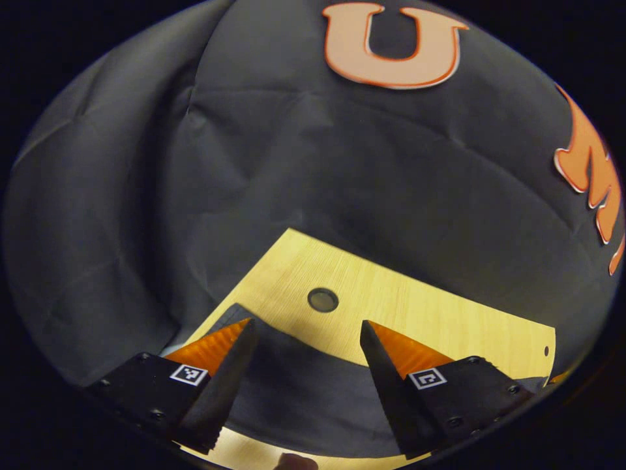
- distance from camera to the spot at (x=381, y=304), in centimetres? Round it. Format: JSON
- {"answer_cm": 33}
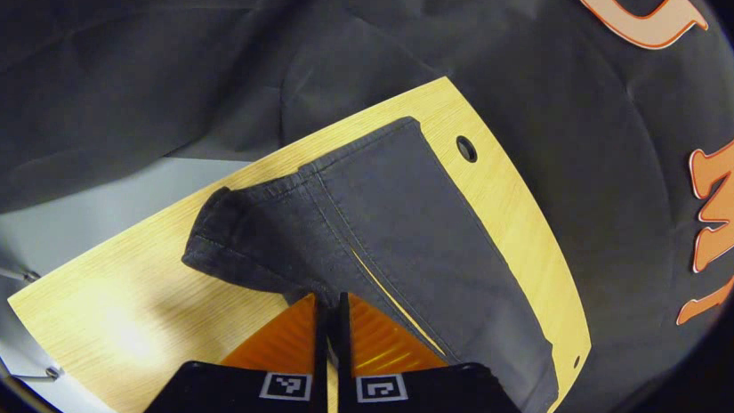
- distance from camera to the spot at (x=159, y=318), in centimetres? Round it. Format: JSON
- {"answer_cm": 15}
